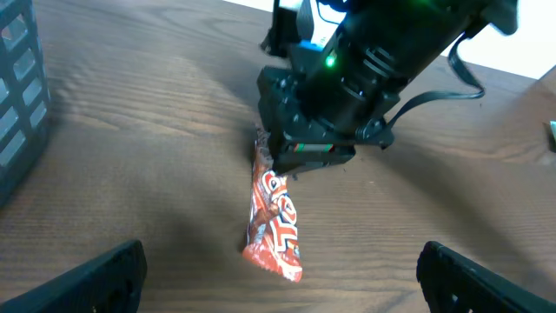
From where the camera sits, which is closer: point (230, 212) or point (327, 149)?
point (327, 149)

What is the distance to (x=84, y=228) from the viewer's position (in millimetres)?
225

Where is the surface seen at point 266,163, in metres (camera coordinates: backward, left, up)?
(-0.291, 0.015, -0.007)

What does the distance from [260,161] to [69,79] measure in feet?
0.76

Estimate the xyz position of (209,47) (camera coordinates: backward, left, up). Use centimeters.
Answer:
(-42.6, 10.7, 16.7)

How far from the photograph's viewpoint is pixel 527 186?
47.0 centimetres

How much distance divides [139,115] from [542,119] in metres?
0.87

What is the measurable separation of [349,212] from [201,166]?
171 millimetres

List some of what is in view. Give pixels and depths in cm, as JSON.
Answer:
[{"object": "candy bar", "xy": [274, 218], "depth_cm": 24.6}]

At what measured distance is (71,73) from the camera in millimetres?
316

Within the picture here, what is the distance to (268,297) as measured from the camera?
0.24 meters

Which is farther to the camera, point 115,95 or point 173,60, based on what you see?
point 173,60

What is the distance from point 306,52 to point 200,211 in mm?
170

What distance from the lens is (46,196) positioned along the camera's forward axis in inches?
9.08

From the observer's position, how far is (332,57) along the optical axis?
170 millimetres

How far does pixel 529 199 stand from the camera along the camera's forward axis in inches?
17.67

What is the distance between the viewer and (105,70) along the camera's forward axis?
1.093 ft

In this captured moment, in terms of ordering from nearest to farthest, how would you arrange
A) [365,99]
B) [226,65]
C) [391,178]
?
[365,99] → [391,178] → [226,65]
